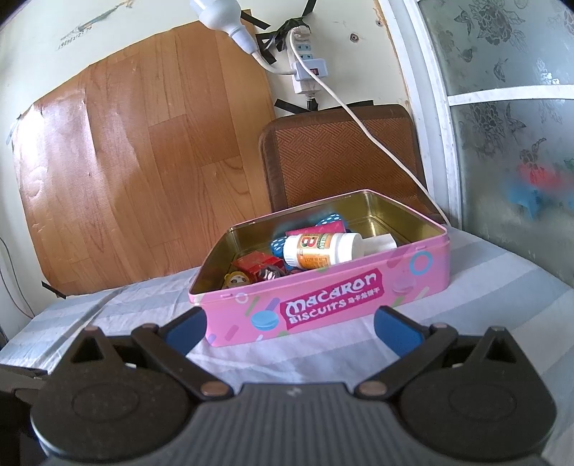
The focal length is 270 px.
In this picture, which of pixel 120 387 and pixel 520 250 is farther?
pixel 520 250

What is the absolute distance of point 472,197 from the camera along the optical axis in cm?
50.1

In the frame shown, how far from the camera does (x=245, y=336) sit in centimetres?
27.0

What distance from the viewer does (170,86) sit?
42.4 centimetres

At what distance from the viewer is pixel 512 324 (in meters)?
0.180

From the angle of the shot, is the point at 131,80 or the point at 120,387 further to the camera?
the point at 131,80

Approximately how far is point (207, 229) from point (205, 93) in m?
0.288

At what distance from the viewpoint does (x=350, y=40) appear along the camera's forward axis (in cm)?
45.8

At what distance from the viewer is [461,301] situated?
0.239 metres

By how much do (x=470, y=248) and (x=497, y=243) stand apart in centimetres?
22.5

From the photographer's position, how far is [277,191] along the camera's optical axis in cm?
53.3

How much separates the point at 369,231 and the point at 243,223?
250 mm

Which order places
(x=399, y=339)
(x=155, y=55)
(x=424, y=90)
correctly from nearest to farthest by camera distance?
(x=399, y=339) → (x=155, y=55) → (x=424, y=90)

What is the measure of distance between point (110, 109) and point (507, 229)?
869 millimetres

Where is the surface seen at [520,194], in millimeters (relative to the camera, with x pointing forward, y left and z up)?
(353, -417, 100)

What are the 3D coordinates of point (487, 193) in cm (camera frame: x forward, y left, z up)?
(44.7, -40.8, 11.8)

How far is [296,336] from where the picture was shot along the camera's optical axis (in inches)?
10.47
